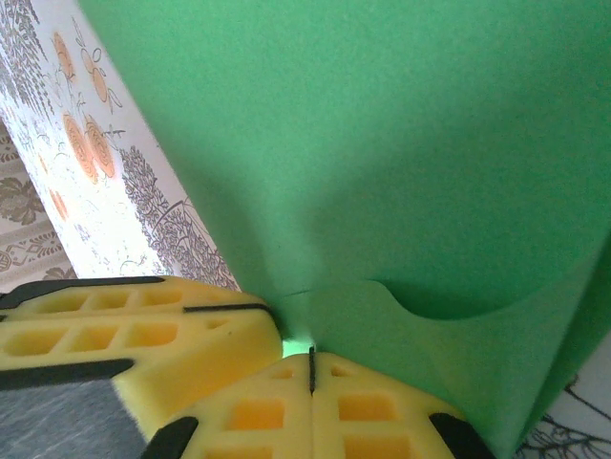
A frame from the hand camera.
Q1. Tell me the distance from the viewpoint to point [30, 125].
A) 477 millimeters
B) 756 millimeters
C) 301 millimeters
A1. C

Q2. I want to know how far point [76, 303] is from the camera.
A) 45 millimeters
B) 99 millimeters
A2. B

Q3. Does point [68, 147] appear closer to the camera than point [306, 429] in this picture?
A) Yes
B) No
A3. B

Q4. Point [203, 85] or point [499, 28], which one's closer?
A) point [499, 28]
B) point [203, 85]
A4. A

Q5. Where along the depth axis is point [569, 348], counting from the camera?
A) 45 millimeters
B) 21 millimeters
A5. A

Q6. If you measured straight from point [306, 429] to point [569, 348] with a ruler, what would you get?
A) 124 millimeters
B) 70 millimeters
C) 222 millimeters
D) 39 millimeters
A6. D

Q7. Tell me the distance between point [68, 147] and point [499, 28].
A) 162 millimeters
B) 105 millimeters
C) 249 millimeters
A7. C

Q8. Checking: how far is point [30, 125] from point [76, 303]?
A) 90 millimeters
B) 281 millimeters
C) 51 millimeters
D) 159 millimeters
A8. B

